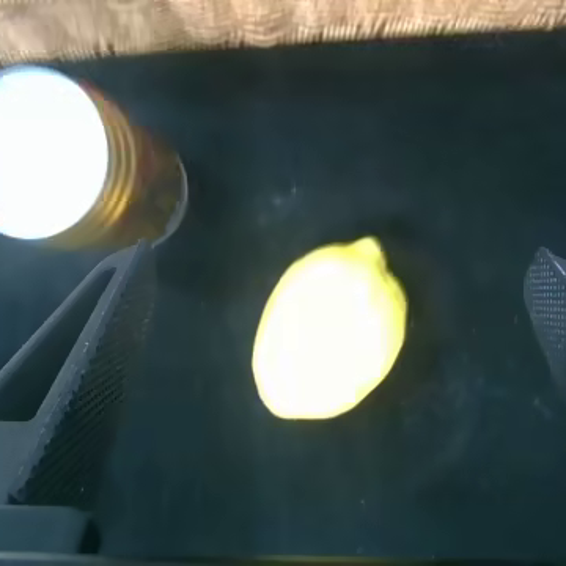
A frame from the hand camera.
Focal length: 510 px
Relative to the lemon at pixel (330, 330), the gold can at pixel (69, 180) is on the left in the image.
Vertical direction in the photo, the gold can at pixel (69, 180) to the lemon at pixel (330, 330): down.
